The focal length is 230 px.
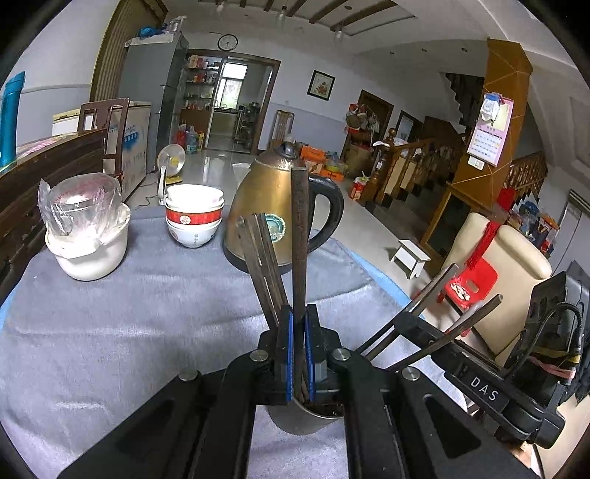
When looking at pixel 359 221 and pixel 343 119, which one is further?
pixel 343 119

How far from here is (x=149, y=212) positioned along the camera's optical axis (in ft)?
1.606

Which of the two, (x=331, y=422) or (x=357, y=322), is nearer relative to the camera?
(x=331, y=422)

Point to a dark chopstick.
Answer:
(299,235)

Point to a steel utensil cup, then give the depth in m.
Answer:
[301,418], 0.161 m

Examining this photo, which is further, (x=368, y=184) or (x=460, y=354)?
(x=368, y=184)

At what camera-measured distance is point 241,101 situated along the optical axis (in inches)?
143.45

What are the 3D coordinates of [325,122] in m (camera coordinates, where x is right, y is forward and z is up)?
(0.646, 4.060, 2.673)

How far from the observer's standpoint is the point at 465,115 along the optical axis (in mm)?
3023

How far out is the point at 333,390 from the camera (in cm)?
7.4

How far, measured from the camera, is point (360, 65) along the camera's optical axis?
10.927ft

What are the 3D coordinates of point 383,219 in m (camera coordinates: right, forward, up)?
(1.133, 2.709, 0.428)

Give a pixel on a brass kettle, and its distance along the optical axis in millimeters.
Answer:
(274, 213), 361 millimeters

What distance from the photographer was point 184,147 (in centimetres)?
325.2

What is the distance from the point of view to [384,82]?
364.7cm

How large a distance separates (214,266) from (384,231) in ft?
7.936

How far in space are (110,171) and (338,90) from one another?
172.59 inches

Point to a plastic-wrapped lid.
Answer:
(86,228)

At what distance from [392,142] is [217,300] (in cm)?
306.4

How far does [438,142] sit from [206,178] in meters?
3.473

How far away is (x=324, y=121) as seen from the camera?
4.035 meters
